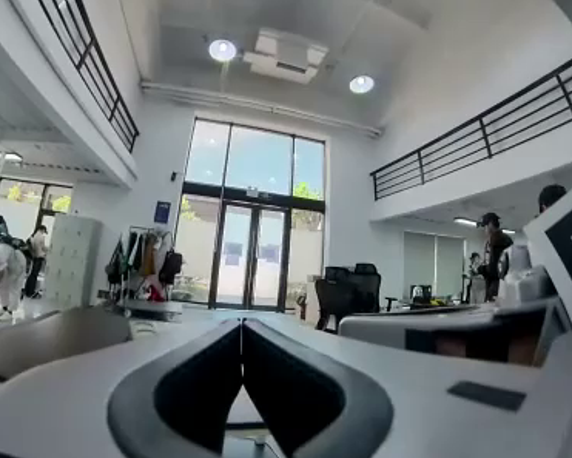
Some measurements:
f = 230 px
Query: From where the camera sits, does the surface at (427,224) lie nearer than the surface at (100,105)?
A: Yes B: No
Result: B
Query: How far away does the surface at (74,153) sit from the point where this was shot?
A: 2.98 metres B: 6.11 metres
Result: A
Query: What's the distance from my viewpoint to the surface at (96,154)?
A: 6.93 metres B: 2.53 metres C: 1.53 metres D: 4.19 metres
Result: B
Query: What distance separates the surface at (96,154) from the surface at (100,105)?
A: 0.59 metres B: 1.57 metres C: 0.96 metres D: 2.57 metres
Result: C
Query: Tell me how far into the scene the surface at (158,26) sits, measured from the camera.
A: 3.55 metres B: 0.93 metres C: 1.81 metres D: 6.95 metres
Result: A
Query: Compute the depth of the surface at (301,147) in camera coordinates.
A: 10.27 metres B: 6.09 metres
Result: B
